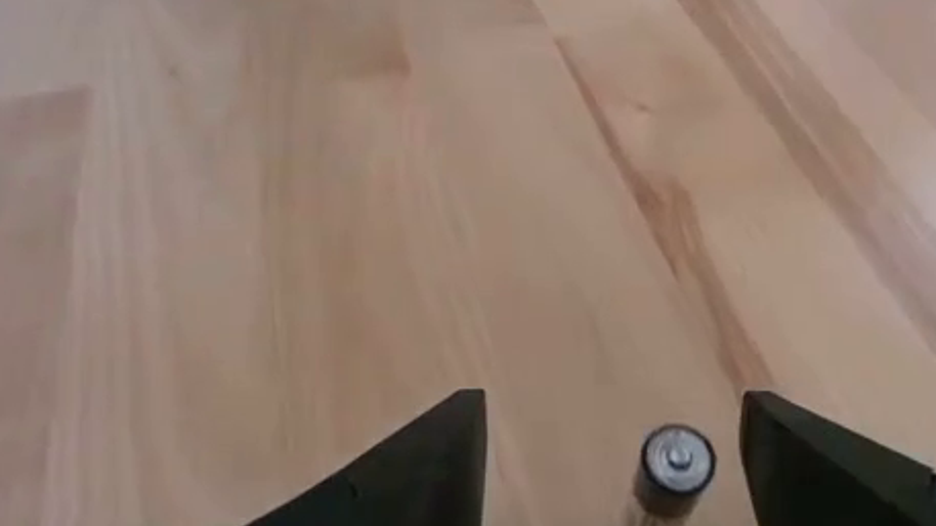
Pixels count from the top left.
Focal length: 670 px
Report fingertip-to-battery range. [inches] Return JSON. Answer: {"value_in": 0.8}
